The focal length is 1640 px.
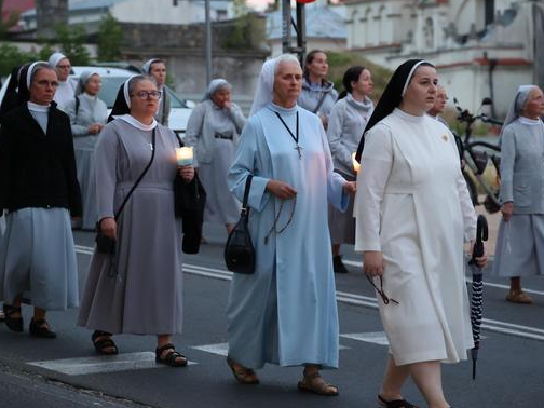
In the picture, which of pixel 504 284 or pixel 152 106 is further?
pixel 504 284

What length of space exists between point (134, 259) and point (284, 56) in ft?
5.62

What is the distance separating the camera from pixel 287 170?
9.58m

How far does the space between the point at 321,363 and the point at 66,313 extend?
12.0 feet

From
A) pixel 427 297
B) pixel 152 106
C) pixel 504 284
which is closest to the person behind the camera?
pixel 427 297

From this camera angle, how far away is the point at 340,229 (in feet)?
52.6

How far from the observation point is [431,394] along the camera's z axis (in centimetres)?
833

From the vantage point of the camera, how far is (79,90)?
1917 centimetres

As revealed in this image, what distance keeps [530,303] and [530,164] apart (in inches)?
48.1

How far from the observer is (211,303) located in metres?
13.4

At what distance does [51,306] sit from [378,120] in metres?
3.44

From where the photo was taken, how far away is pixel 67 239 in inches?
453

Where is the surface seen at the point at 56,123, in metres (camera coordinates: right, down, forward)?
(-1.51, -0.56, 11.49)

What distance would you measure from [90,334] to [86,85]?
7771 mm

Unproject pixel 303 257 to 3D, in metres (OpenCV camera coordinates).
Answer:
(0.19, 0.31, 9.53)

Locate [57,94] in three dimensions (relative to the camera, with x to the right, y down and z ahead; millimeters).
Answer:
(-2453, -1254, 18752)

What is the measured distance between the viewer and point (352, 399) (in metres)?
9.34

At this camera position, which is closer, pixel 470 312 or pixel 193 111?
pixel 470 312

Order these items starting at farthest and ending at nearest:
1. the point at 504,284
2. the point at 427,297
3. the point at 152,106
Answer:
the point at 504,284 > the point at 152,106 > the point at 427,297

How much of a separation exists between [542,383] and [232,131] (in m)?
8.77

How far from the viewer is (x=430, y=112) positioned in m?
14.1

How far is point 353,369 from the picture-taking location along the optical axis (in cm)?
1042

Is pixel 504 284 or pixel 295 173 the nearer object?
pixel 295 173
